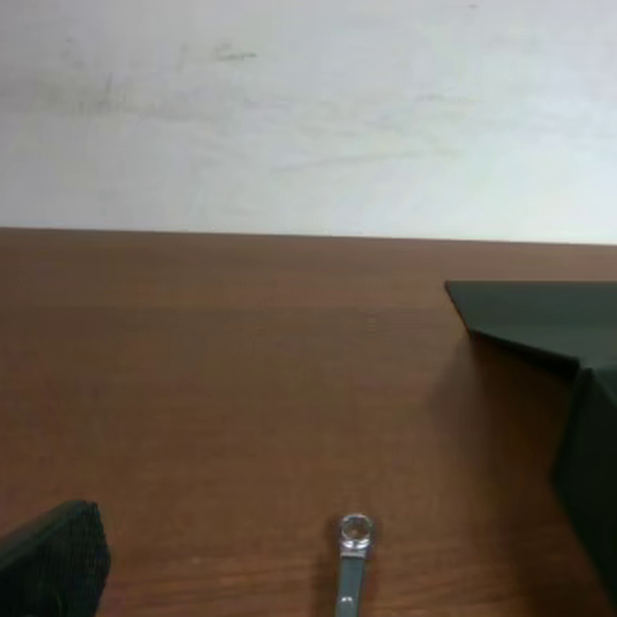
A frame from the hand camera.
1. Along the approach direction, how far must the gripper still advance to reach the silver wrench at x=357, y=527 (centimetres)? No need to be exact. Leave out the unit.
16
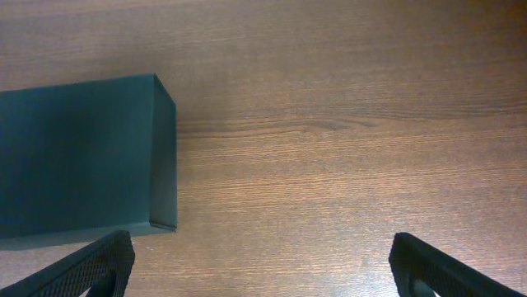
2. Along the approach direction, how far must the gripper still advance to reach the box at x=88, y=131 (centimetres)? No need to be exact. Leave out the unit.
21
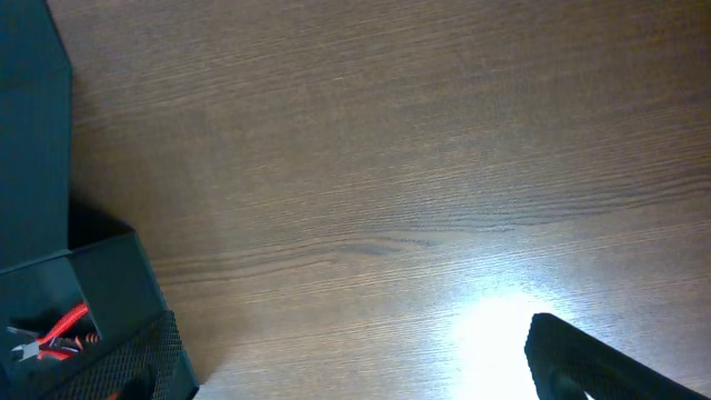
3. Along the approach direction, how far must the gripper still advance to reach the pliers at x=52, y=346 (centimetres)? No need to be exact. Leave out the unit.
19
